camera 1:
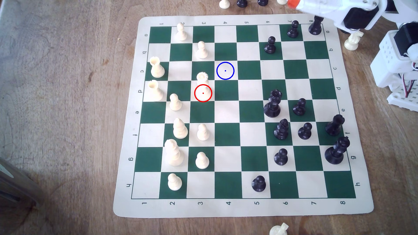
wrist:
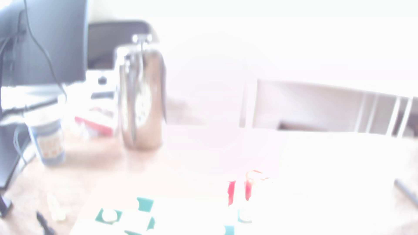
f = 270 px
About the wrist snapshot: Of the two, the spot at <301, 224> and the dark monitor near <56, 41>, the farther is the dark monitor near <56, 41>.
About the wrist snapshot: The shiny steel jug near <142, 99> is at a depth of 44.3 cm.
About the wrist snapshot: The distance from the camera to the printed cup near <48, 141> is 36.2 cm.
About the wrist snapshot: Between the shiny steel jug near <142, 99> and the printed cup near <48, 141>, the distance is 19.0 cm.
